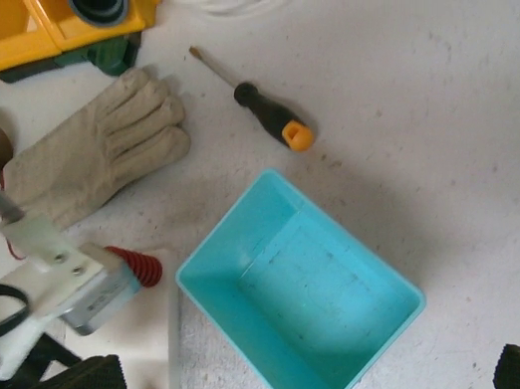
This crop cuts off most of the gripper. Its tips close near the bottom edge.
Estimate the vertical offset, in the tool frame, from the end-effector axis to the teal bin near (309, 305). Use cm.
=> 11.9 cm down.
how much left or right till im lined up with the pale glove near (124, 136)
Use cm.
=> 18.7 cm left.
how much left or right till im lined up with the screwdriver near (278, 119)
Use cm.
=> 2.4 cm left.
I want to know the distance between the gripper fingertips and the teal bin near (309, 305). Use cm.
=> 22.1 cm.
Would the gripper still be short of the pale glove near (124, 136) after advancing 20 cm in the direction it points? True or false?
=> True.
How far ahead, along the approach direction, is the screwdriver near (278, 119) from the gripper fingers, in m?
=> 0.274 m.
